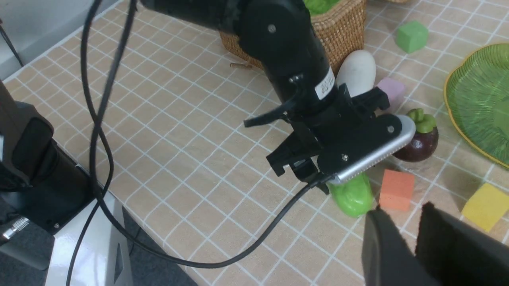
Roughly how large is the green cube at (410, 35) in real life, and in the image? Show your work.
True size ≈ 5.0 cm
Opposite edges: (406, 23), (417, 50)
Size in the image = √((417 − 406)² + (50 − 23)²) = 29 px
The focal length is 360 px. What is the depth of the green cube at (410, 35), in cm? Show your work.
Distance from the camera = focal length × true size ÷ size in the image = 360 × 5.0 ÷ 29 = 62.1 cm
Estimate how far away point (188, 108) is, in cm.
64.5
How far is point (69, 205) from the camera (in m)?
0.535
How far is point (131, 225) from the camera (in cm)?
59.6
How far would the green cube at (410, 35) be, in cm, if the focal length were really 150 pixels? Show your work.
Distance from the camera = focal length × true size ÷ size in the image = 150 × 5.0 ÷ 29 = 25.9 cm
